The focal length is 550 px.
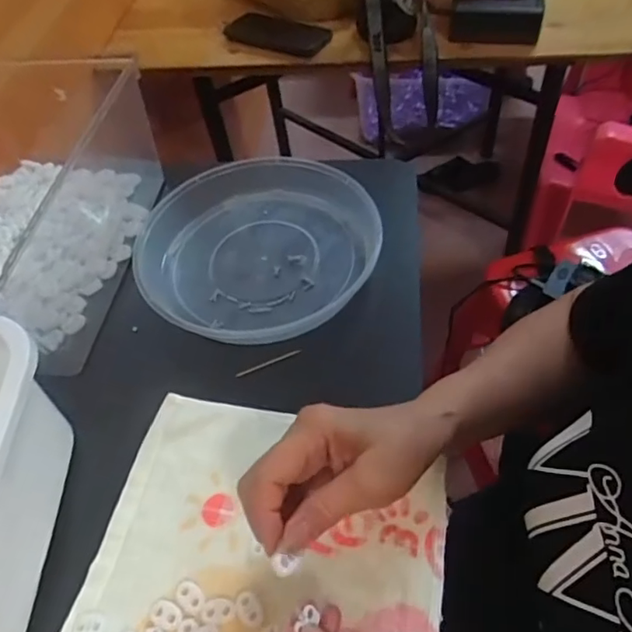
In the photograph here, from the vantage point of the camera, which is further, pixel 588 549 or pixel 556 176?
pixel 556 176

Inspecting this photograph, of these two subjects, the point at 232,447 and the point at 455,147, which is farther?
the point at 455,147

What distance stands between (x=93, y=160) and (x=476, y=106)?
5.047 ft

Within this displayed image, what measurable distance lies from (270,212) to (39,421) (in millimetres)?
304

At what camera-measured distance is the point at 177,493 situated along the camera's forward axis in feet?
1.394

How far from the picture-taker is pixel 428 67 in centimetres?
81.7

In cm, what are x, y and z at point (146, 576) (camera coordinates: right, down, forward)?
(-11.7, 18.0, 39.3)

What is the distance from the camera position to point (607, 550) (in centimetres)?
28.7

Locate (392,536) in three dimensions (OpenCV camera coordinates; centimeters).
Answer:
(5.3, 15.2, 38.4)

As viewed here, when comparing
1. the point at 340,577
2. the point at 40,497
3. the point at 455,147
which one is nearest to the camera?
the point at 340,577

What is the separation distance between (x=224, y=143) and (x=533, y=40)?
67.1 cm

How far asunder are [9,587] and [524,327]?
0.420 metres

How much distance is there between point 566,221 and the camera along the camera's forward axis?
1264mm

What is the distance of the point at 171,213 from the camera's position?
1.886 feet

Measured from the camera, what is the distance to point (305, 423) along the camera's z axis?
1.049ft

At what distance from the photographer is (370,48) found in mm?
818

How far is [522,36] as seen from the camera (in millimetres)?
797

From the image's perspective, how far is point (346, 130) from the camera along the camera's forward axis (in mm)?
2031

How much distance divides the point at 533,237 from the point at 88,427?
3.760 ft

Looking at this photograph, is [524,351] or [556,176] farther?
[556,176]

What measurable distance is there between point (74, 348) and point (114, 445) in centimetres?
9.7

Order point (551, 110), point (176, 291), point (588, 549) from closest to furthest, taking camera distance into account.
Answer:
point (588, 549), point (176, 291), point (551, 110)

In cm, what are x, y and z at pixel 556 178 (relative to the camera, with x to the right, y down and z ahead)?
(55.1, -31.5, 122.3)
